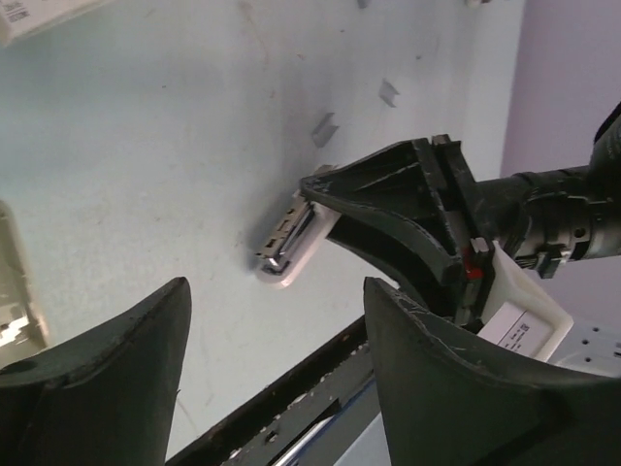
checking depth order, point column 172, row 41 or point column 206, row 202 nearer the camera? In this photo, of point column 172, row 41 and point column 206, row 202, the one closer to the camera is point column 172, row 41.
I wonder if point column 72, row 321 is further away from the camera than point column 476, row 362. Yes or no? Yes.
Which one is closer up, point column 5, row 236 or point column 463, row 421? In this photo, of point column 5, row 236 and point column 463, row 421, the one closer to the camera is point column 463, row 421.
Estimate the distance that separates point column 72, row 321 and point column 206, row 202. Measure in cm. Going straight from point column 72, row 321 to point column 206, row 202 covers 9.5 centimeters.
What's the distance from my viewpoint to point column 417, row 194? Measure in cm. The distance from the camera to point column 417, row 194 comes out to 26.1 centimeters.
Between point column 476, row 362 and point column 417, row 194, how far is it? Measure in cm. The distance from point column 417, row 194 to point column 476, row 362 is 19.5 centimeters.
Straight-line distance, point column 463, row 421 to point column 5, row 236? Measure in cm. Point column 463, row 421 and point column 5, row 236 are 17.6 centimeters apart.
